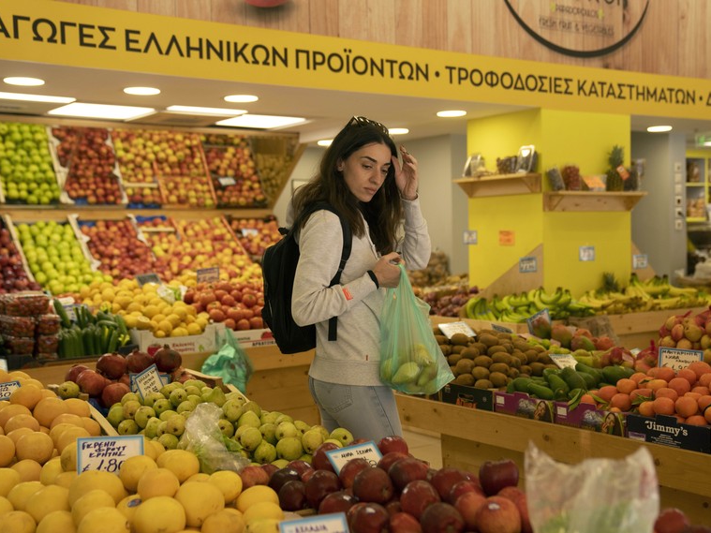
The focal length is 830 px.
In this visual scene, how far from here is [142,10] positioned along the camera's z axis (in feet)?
15.1

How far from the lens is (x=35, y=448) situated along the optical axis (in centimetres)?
236

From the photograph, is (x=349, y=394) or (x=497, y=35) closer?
(x=349, y=394)

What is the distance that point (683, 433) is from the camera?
3.10 m

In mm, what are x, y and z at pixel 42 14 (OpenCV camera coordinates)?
(-1596, -1286, 4220)

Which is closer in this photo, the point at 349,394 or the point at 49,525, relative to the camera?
the point at 49,525

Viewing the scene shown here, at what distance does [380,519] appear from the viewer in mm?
1645

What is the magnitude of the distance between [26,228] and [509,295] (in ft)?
13.2

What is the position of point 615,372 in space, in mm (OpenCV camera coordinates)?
(1199, 487, 3801)

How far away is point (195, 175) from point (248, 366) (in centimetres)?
333

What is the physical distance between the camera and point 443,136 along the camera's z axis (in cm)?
943

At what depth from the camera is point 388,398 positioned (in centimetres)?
284

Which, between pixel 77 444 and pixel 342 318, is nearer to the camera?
pixel 77 444

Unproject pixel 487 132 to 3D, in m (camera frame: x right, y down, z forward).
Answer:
(1.15, -1.17, 7.20)

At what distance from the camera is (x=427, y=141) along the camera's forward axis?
965cm

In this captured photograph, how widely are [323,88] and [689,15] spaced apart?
4.19 m

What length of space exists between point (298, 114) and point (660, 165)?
5.08m

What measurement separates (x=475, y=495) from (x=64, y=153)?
20.7 feet

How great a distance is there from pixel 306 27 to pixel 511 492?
414 cm

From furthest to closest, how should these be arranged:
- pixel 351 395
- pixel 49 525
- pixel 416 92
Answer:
pixel 416 92
pixel 351 395
pixel 49 525

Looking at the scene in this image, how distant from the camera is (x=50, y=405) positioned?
272 cm

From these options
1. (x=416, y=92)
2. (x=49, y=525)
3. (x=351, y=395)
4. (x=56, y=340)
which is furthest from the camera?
(x=416, y=92)

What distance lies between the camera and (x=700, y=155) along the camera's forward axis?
11.2m
